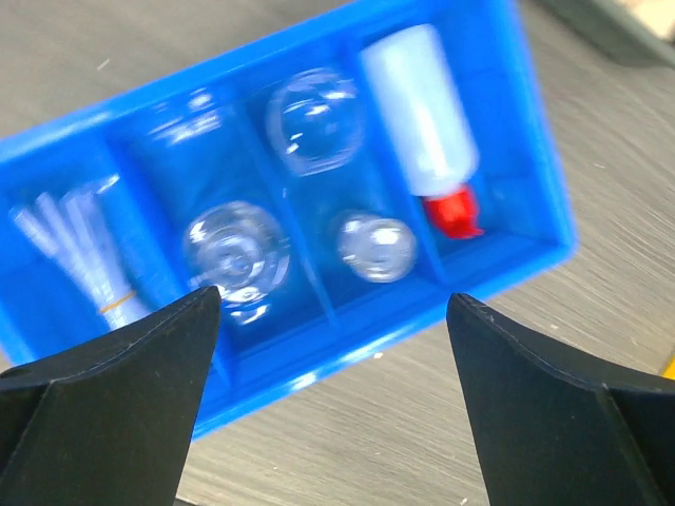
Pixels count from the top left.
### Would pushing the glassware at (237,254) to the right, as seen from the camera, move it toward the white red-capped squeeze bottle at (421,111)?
Yes

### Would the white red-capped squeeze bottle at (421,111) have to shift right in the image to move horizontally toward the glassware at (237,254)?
No

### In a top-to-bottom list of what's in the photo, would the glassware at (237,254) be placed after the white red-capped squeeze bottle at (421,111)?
Yes

